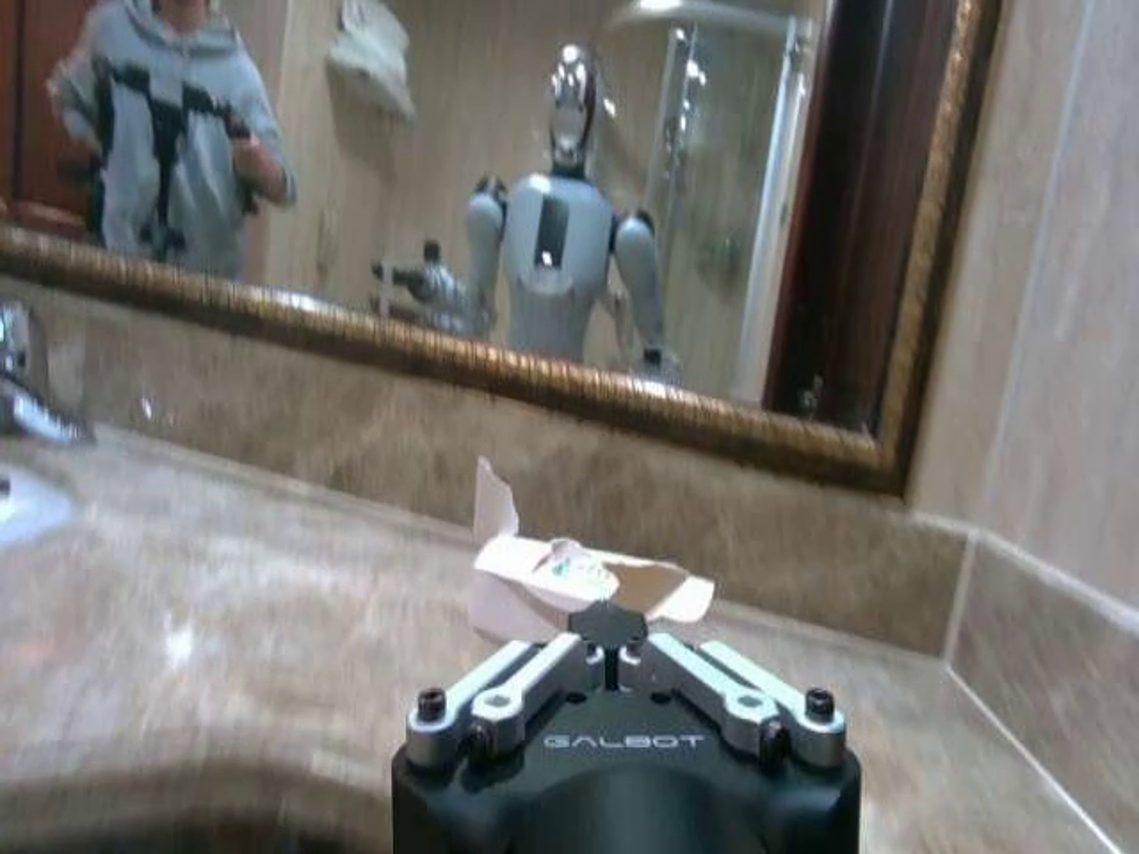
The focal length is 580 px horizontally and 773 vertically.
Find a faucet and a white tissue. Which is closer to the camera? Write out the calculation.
Faucet: pixel (29, 410), depth ≈ 67.9 cm
White tissue: pixel (369, 48), depth ≈ 202.3 cm
Depths: 67.9 < 202.3
Answer: faucet
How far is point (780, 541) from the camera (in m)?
0.659
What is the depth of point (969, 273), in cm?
65.7
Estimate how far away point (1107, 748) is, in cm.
42.7
